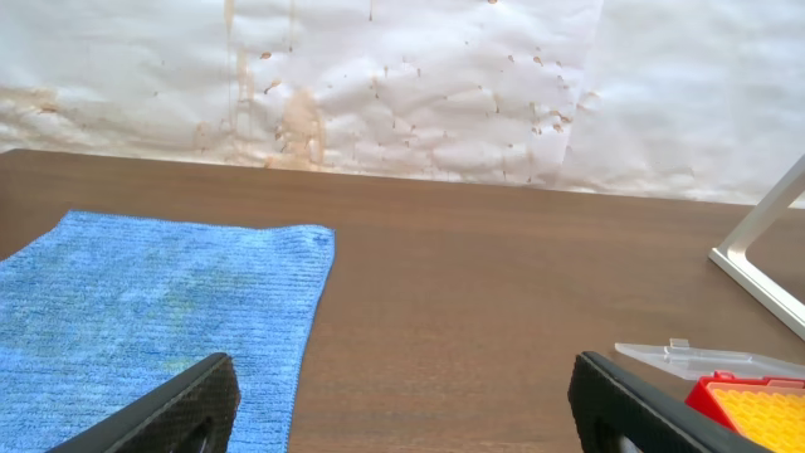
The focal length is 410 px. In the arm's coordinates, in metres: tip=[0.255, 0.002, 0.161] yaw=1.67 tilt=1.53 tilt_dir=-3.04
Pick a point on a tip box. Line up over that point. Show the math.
Tip box: at (757, 405)
Where the gripper would land: below the image
Offset right in the image ~ 0.210 m
Offset up in the image ~ 0.098 m
Image right, in the arm's axes = (cos(yaw), sin(yaw)) = (cos(1.67), sin(1.67)) = (-0.099, 0.995)
Image up, in the arm's axes = (-sin(yaw), cos(yaw)) = (-0.995, -0.099)
Move = offset right * image right + offset up * image up = 0.210 * (-0.099, 0.995) + 0.098 * (-0.995, -0.099) = (-0.118, 0.199) m
Target = tip + move = (0.255, 0.002) + (-0.118, 0.199) = (0.137, 0.201) m
Length of the move = sqrt((-0.118)**2 + 0.199**2) = 0.231 m
Lined up already (within 0.02 m)? 0.231 >= 0.02, so no
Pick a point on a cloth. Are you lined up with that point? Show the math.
Cloth: at (138, 313)
Where the gripper would land: below the image
Offset right in the image ~ -0.206 m
Offset up in the image ~ 0.172 m
Image right, in the arm's axes = (cos(yaw), sin(yaw)) = (cos(1.67), sin(1.67)) = (-0.099, 0.995)
Image up, in the arm's axes = (-sin(yaw), cos(yaw)) = (-0.995, -0.099)
Move = offset right * image right + offset up * image up = -0.206 * (-0.099, 0.995) + 0.172 * (-0.995, -0.099) = (-0.151, -0.222) m
Target = tip + move = (0.255, 0.002) + (-0.151, -0.222) = (0.104, -0.220) m
Length of the move = sqrt((-0.151)**2 + (-0.222)**2) = 0.268 m
Lined up (within 0.02 m)? 0.268 >= 0.02, so no
